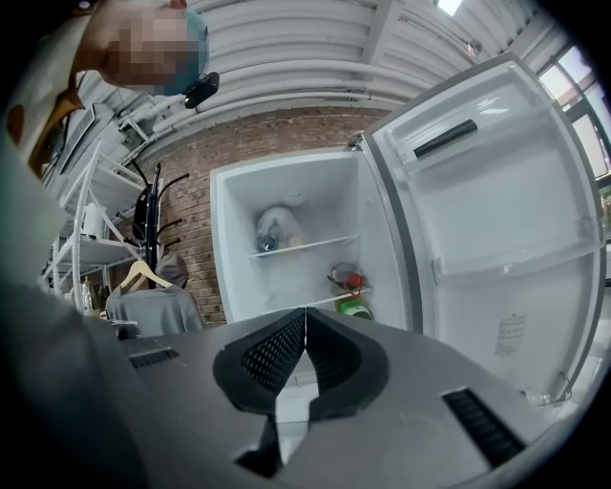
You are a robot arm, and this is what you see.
Need depth of the surface at (359, 132) from the camera. Give it in centimeters.
Close to 34.0 centimetres.
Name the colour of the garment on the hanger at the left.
The garment on the hanger is grey.
Depth to the surface at (222, 239), please. Give it in centimeters.
Roughly 34.0 centimetres from the viewpoint.
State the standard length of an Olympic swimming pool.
50 metres.
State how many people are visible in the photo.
One person.
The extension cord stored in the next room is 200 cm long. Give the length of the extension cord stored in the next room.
The extension cord is 200 cm long.
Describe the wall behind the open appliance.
It is a reddish-brown brick wall.
